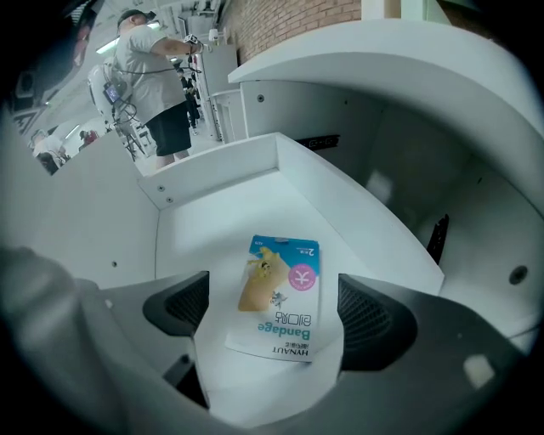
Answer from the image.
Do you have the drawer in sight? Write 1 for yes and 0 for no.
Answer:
1
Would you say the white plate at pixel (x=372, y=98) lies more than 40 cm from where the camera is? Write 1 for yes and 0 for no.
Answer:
White plate not found
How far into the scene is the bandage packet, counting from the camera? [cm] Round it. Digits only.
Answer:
13
